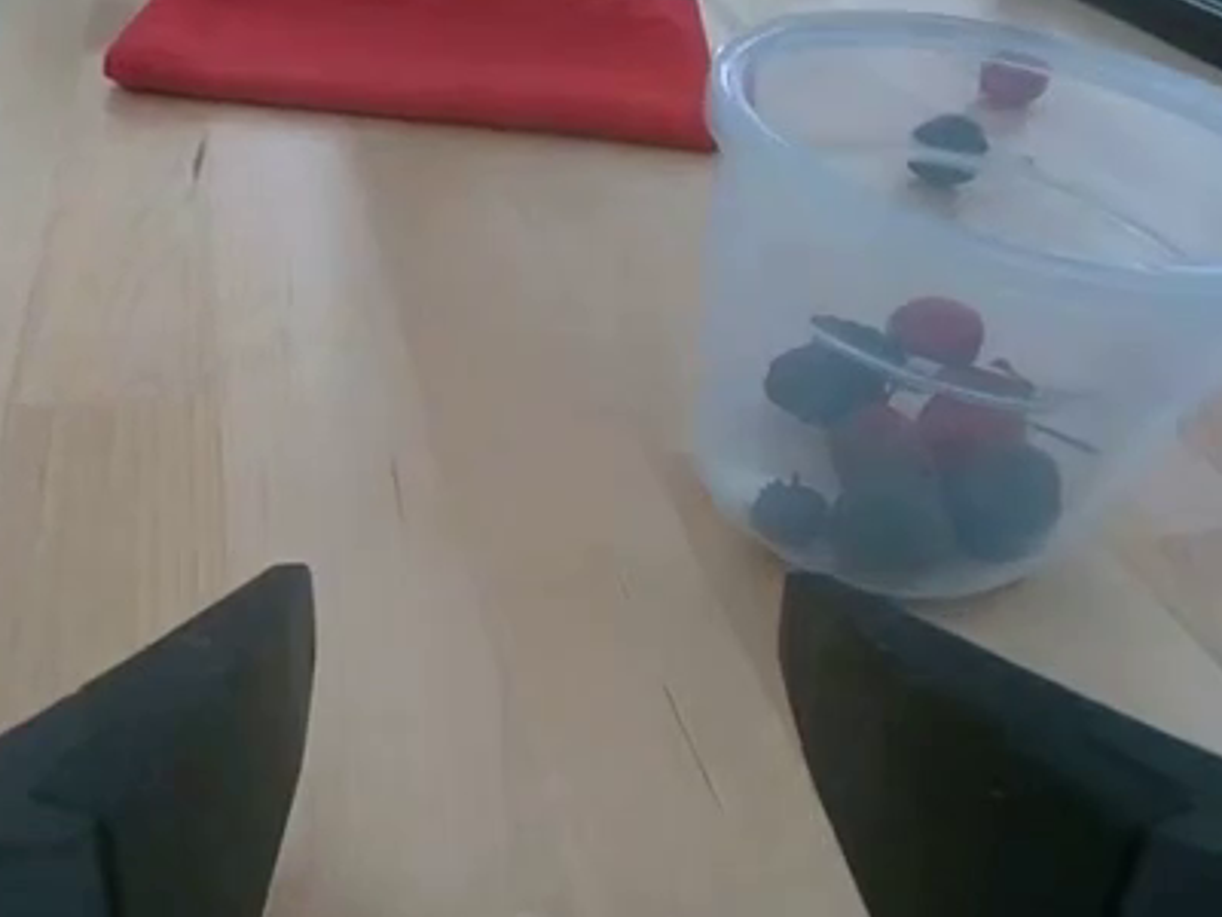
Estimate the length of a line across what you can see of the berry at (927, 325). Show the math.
True size: about 1.4 cm
Edges: (891, 317), (980, 339)
Size in pixels = sqrt((980 - 891)^2 + (339 - 317)^2) = 92 px
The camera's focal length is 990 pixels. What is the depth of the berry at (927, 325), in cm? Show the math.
Depth = focal length * true size / size in pixels = 990 * 1.4 / 92 = 15.1 cm
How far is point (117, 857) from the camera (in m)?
0.061
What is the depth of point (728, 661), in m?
0.191
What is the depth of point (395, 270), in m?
0.288
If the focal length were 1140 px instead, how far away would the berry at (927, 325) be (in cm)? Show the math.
Depth = focal length * true size / size in pixels = 1140 * 1.4 / 92 = 17.3 cm
